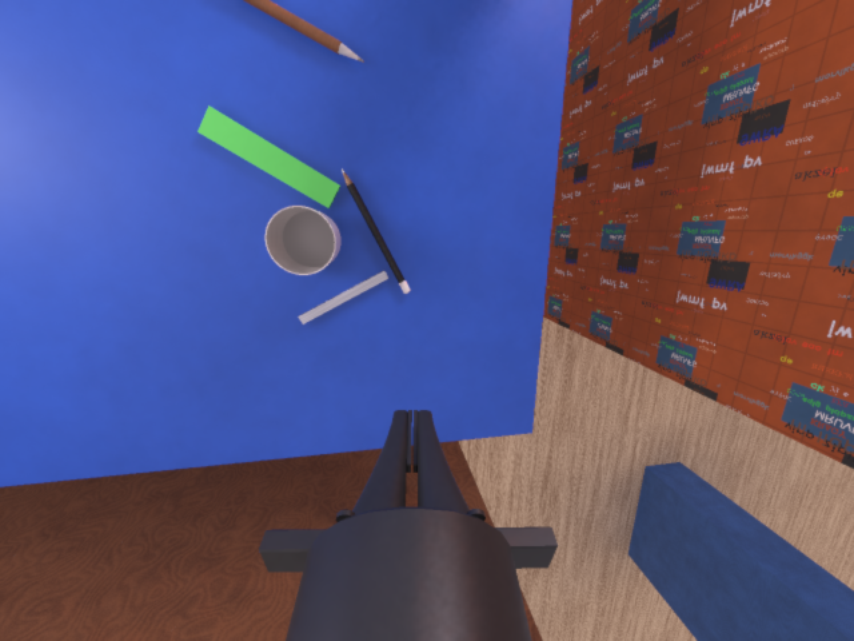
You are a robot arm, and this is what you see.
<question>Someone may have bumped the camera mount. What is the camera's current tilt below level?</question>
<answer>72°</answer>
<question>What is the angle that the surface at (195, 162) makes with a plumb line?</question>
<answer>90°</answer>
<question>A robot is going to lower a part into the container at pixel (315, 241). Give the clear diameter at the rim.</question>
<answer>5 cm</answer>
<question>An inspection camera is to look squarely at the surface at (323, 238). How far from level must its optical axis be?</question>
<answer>90°</answer>
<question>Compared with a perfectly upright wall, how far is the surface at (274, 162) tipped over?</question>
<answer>90°</answer>
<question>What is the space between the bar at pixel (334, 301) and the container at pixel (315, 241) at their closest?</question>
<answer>3 cm</answer>
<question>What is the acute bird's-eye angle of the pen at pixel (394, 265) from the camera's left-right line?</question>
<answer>63°</answer>
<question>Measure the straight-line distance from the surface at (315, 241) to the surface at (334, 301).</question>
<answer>6 cm</answer>
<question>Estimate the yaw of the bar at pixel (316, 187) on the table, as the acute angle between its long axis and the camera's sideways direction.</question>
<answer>30°</answer>
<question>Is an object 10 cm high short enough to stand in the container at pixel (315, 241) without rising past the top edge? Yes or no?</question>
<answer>no</answer>
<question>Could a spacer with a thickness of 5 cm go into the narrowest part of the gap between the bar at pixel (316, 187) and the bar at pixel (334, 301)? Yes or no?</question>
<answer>yes</answer>
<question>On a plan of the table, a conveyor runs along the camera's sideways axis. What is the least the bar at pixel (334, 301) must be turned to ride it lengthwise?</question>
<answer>27°</answer>
